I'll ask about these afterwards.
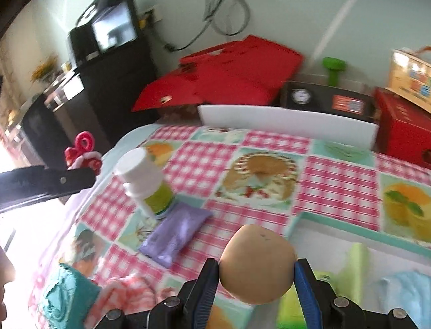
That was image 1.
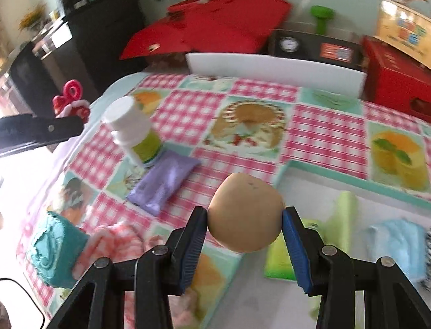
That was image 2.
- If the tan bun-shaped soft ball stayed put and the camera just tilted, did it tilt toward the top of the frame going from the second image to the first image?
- yes
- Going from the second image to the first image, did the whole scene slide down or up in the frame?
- down
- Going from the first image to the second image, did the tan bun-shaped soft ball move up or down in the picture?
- up
